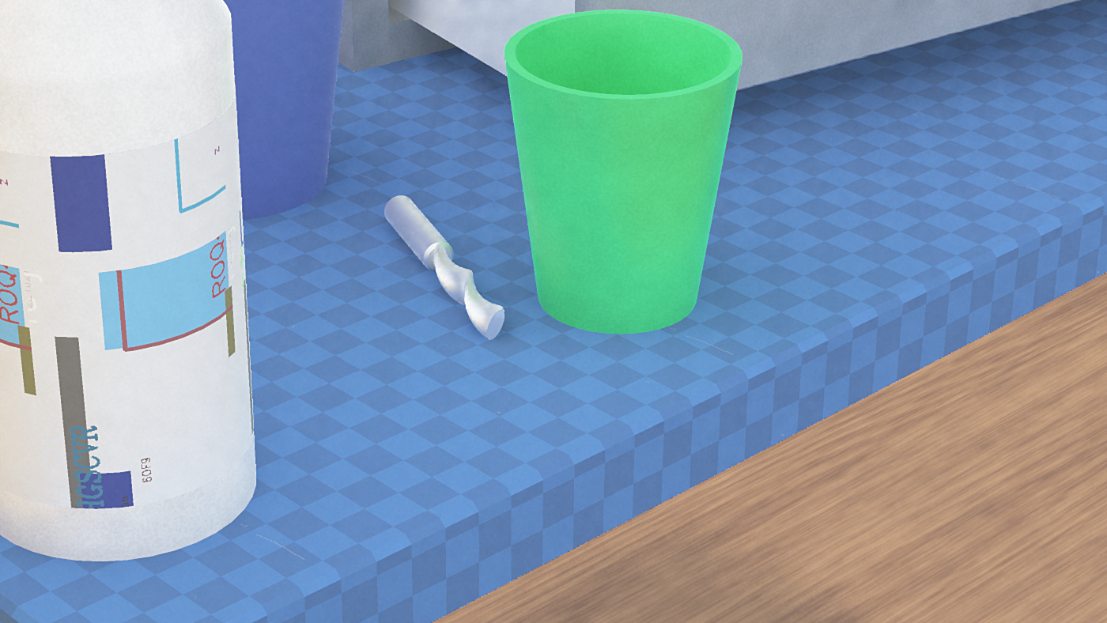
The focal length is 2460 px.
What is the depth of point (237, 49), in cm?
72.6
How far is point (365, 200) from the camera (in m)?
0.773
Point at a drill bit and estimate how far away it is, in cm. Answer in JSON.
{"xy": [443, 264], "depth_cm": 71.8}
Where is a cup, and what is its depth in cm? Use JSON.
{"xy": [620, 160], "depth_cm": 66.3}
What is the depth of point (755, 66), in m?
0.813
